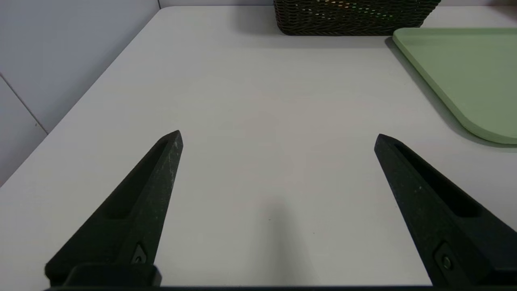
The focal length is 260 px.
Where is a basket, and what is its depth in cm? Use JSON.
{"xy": [307, 17], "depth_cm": 40.7}
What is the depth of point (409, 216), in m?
0.095
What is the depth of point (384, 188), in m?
0.213
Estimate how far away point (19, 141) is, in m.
0.251
